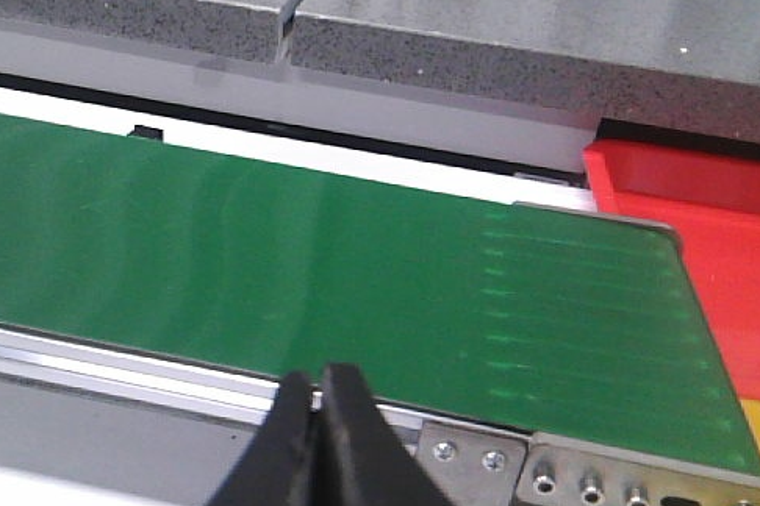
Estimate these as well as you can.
In this picture, the green conveyor belt is left of the gripper or right? Reply in plain English.
The green conveyor belt lies to the gripper's right.
how far ahead along the gripper direction is the green conveyor belt
Measure in mm. Roughly is fine. Reply in plain English.
The remaining forward travel before the fingers are even with the green conveyor belt is 166 mm.
